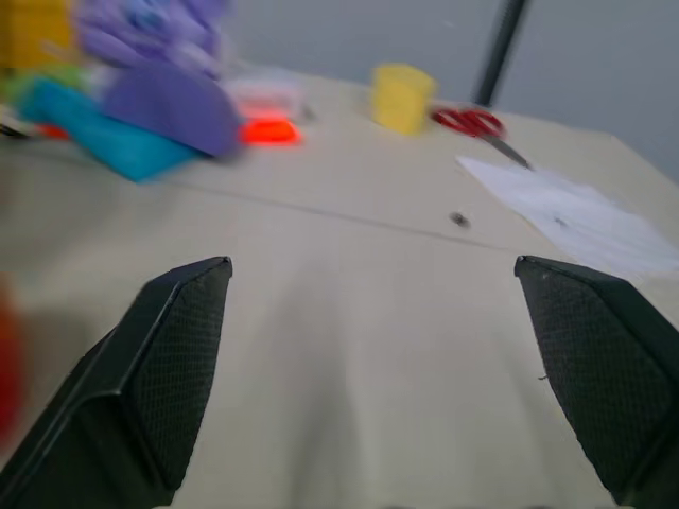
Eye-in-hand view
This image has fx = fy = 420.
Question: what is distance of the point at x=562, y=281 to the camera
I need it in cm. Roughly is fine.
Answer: Roughly 8 cm.

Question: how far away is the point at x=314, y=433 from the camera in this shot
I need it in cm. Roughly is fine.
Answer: Roughly 16 cm from the viewpoint.

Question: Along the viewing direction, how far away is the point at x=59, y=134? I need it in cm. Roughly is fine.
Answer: It's about 32 cm away.

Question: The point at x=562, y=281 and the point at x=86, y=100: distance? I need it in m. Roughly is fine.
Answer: approx 0.34 m

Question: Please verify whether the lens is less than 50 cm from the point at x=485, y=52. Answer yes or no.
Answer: No.

